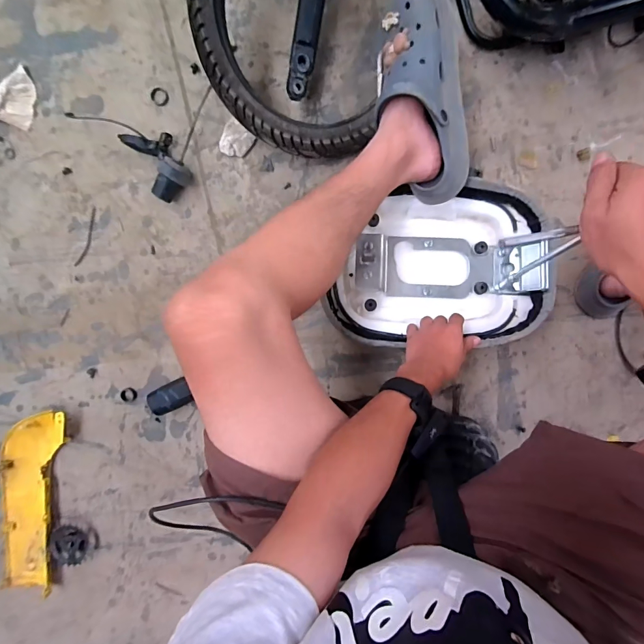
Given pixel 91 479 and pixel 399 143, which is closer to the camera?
pixel 399 143

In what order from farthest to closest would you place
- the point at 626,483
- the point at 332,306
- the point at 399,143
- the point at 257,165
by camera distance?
the point at 257,165 > the point at 332,306 > the point at 399,143 > the point at 626,483

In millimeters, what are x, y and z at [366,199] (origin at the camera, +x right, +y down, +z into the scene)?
(59, -155, 489)

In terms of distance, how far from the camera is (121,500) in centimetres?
74.8

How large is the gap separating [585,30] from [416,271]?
483 millimetres

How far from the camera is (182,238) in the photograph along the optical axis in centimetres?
73.1

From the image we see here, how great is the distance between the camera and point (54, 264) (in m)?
0.755

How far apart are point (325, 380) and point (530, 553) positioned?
17.10 inches

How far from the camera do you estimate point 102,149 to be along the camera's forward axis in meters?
0.738

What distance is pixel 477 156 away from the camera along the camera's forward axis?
664 mm

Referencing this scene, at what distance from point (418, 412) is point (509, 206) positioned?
381 mm

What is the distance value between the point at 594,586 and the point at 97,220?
89.9cm

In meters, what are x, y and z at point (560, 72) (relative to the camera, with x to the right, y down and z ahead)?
(0.405, -0.421, 0.637)

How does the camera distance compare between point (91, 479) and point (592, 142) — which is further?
point (91, 479)

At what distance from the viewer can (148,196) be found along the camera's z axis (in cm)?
73.7

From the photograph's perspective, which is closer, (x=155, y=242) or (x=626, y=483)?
(x=626, y=483)

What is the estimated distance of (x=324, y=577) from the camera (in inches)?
10.88

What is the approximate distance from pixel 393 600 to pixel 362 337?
1.214 ft

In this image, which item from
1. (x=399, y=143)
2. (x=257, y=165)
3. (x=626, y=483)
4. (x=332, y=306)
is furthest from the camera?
(x=257, y=165)

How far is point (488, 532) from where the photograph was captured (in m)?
0.369

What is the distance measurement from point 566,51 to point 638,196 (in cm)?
52.2

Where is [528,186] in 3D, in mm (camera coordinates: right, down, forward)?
(367, -238, 657)

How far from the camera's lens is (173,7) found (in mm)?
713
